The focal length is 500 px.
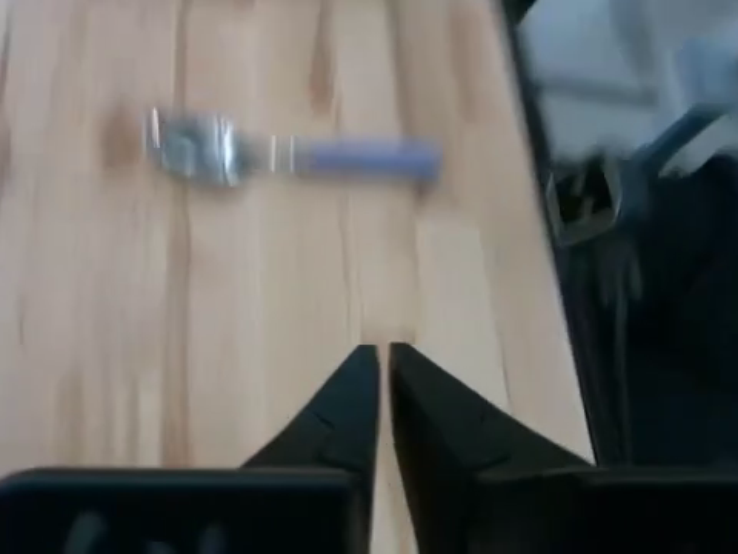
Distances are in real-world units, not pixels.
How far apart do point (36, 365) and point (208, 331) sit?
0.223 feet

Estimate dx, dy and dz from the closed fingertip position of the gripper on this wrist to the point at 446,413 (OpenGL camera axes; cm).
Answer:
(0.7, 0.0, 3.7)

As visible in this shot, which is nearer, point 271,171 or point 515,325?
point 271,171

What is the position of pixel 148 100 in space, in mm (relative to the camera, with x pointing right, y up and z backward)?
(-111, 88, -244)

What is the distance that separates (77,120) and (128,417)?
14.0 cm

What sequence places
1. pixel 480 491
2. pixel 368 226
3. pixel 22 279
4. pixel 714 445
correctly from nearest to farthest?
pixel 480 491, pixel 22 279, pixel 368 226, pixel 714 445

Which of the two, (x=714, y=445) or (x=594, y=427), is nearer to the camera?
(x=594, y=427)

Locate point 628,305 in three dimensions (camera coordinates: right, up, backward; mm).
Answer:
(155, -17, -306)

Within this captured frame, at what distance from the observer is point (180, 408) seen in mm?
205

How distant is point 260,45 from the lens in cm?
28.1

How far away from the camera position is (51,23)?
9.33 inches

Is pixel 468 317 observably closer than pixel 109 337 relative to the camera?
No

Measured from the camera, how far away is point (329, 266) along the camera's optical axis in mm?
253

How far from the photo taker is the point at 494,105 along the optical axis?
1.106 ft

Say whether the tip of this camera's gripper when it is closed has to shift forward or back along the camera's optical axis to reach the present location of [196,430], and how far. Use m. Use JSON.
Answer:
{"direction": "forward", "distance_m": 0.095}

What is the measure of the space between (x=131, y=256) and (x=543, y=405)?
0.224m

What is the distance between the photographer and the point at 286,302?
0.238 metres

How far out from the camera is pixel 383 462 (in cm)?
23.1

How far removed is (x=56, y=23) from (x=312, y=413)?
26.6 centimetres

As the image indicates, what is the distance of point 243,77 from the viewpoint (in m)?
0.270

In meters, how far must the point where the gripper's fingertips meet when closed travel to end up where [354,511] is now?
0.075

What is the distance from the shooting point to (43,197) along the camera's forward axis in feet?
0.690

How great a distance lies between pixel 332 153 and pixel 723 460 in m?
0.292

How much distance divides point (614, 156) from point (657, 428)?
158 millimetres

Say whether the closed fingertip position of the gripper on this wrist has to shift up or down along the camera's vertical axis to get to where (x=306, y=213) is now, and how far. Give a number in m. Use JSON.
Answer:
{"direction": "up", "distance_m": 0.053}

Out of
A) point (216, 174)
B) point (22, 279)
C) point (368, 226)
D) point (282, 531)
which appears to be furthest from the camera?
point (368, 226)

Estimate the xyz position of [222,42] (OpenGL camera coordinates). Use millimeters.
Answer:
(-82, 130, -272)
